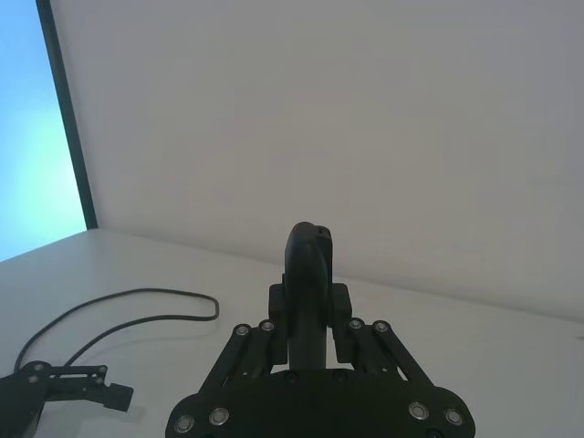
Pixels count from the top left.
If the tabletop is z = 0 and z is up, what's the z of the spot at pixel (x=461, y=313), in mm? 0 millimetres
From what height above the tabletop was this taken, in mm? 274 millimetres
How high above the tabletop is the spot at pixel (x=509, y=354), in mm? 0 millimetres
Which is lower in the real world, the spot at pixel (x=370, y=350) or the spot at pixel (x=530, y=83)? The spot at pixel (x=370, y=350)
